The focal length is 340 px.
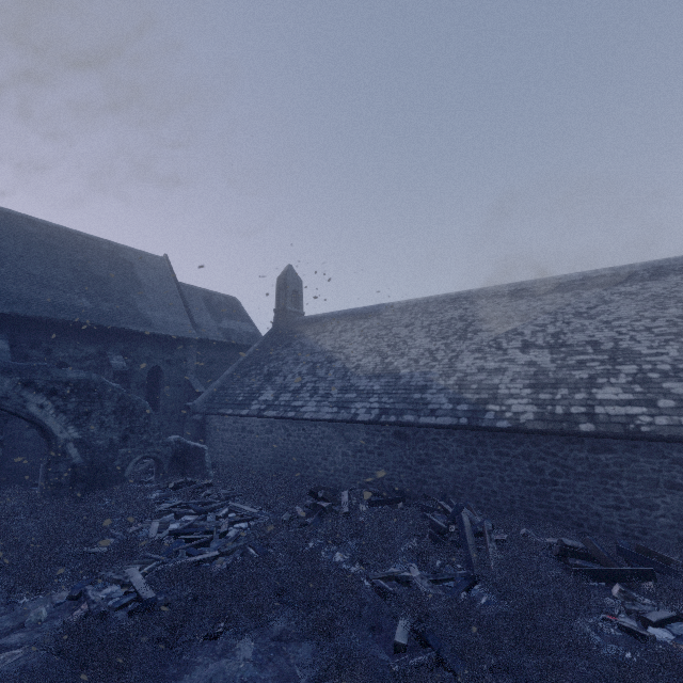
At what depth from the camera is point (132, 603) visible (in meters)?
6.32

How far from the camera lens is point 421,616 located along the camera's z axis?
564cm

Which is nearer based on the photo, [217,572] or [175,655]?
[175,655]

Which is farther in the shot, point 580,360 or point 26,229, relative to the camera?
point 26,229

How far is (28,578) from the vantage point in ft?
21.7

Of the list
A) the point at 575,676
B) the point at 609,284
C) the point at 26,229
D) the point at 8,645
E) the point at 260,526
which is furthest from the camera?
the point at 26,229

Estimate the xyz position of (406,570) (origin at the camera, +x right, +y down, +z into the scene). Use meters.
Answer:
(1.38, 4.90, 7.32)

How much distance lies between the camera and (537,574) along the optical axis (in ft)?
21.6

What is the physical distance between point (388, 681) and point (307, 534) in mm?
4832

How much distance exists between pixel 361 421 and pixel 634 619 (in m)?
8.36

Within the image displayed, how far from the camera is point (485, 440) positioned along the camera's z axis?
34.4ft

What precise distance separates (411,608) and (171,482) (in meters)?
10.5

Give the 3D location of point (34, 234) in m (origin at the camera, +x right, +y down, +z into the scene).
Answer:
(-16.06, -5.61, 17.88)

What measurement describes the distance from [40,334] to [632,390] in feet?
72.6

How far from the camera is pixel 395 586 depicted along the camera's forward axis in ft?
21.6

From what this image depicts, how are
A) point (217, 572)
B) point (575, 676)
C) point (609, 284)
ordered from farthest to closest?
point (609, 284) → point (217, 572) → point (575, 676)

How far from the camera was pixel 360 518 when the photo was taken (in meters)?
10.5

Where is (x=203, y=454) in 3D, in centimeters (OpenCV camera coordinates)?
(-576, 469, 1423)

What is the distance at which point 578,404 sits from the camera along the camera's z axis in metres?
9.68

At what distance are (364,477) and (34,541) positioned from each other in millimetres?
9336

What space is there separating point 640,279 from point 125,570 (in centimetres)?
1898

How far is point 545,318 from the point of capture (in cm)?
1358

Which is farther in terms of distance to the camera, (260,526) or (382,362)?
(382,362)
